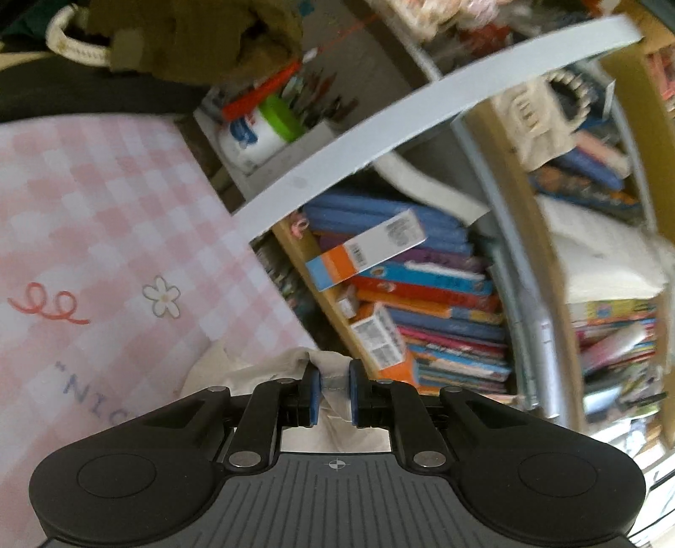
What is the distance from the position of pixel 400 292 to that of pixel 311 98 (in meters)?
0.342

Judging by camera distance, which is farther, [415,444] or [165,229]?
[165,229]

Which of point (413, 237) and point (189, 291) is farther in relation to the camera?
point (413, 237)

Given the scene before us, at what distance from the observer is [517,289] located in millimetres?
385

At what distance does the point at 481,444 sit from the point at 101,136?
0.347 m

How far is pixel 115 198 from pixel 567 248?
0.464 meters

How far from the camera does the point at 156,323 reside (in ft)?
0.695

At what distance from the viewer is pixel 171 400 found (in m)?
0.193

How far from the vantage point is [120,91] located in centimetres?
20.7

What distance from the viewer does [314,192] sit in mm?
326

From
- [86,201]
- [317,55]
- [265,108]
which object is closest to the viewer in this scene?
[86,201]

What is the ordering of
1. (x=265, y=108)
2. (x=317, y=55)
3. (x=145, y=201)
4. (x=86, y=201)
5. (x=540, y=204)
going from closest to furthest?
(x=86, y=201) < (x=145, y=201) < (x=540, y=204) < (x=265, y=108) < (x=317, y=55)

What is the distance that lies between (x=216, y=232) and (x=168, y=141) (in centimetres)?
13.0

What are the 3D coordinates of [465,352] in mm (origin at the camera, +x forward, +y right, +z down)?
(465, 202, 96)

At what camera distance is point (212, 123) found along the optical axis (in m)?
0.372

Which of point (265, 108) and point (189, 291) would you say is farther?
point (265, 108)

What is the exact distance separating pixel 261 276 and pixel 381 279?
0.562 ft

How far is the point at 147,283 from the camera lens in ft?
0.715

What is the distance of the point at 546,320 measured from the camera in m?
0.326

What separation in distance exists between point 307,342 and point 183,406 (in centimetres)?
31.5

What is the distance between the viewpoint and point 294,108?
425 mm

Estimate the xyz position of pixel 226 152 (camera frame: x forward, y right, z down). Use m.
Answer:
(0.375, -0.149, -0.186)

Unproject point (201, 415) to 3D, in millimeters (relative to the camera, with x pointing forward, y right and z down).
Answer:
(74, -36, 33)
